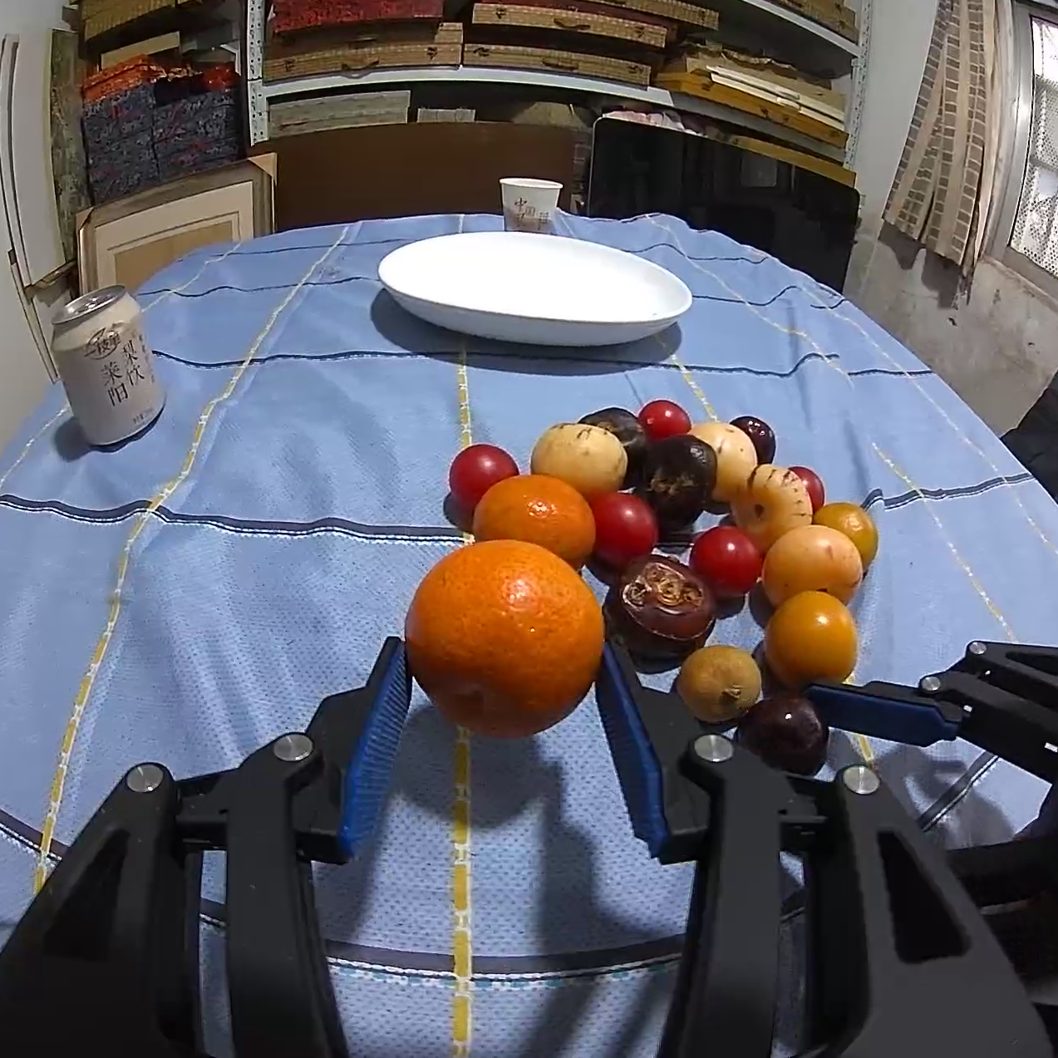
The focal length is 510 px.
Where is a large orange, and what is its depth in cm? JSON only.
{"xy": [507, 637], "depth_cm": 9.8}
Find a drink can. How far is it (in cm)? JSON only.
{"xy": [107, 366], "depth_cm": 22.0}
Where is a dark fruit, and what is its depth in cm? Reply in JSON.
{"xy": [781, 733], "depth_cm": 13.2}
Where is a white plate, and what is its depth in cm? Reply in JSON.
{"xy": [532, 288], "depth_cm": 41.9}
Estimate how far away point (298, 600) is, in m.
0.185
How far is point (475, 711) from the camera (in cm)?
10.5
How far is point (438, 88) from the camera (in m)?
1.020
